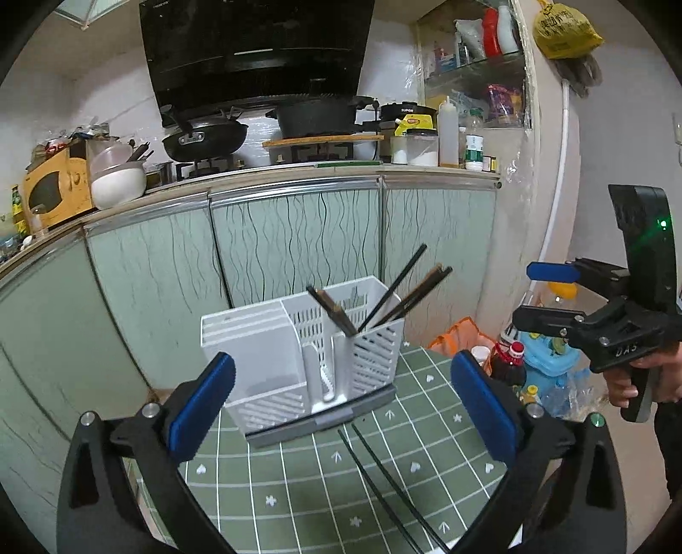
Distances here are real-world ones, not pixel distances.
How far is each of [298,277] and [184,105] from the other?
94.0cm

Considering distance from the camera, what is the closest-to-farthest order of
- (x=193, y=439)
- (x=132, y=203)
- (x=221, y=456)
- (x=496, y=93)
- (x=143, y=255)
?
(x=193, y=439) → (x=221, y=456) → (x=132, y=203) → (x=143, y=255) → (x=496, y=93)

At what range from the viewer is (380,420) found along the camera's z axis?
1.162ft

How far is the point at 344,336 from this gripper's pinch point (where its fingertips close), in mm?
160

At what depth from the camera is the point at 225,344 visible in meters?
0.25

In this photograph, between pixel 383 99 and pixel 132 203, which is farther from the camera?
pixel 383 99

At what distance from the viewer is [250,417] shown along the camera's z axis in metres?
0.28

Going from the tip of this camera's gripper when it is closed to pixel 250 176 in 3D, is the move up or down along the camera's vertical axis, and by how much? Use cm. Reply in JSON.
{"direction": "up", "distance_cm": 29.7}

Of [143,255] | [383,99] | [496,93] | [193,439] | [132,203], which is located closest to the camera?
[193,439]

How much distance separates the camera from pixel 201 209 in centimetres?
57.7

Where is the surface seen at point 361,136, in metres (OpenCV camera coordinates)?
(0.063, -0.472, 0.749)

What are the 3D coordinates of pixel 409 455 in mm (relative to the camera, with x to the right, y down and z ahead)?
(94, 237, 295)

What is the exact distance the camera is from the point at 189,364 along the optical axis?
76.5cm

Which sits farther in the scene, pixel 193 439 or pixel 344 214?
pixel 344 214

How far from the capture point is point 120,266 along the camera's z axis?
1.856 ft

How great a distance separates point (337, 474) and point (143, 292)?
28.08 inches

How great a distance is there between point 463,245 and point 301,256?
1.722 feet

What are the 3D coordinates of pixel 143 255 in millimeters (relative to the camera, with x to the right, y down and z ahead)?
(-554, -76, 576)

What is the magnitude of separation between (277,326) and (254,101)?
1.08 m

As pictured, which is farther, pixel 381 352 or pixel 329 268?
pixel 329 268

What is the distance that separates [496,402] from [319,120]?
89.3 cm

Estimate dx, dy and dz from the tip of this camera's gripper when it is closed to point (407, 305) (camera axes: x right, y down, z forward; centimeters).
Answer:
(7.9, -0.8, 17.7)

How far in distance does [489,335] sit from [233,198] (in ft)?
3.27

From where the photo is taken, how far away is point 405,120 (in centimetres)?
83.9

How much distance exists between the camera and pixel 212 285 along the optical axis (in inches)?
26.37

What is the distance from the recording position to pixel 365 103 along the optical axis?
2.479 ft

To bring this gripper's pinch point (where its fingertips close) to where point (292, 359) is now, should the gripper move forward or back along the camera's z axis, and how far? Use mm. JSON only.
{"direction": "forward", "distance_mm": 159}
